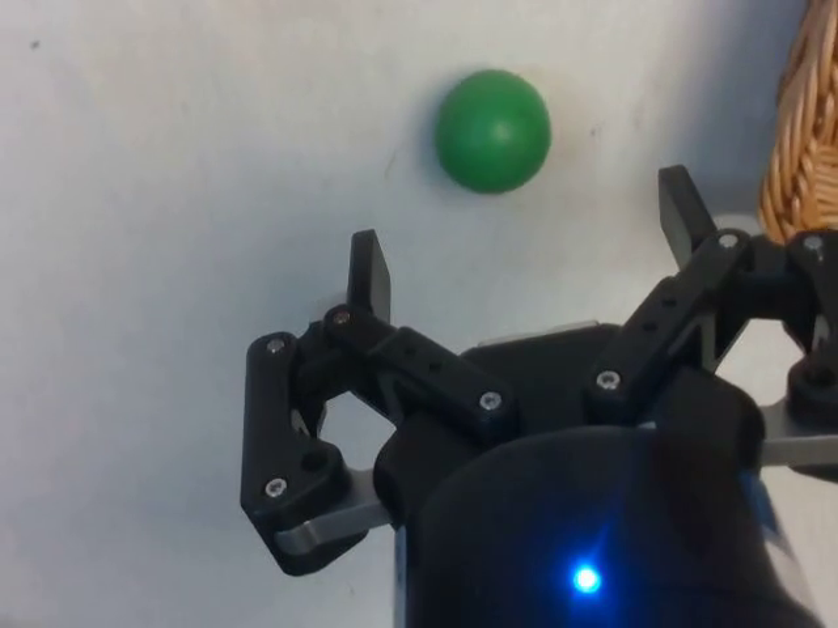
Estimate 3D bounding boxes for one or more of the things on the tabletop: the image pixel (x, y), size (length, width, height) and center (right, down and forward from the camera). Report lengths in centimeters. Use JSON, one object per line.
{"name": "green ball", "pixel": [492, 135], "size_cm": [4.1, 3.8, 3.8], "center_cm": [2.6, -7.2, 30.0]}

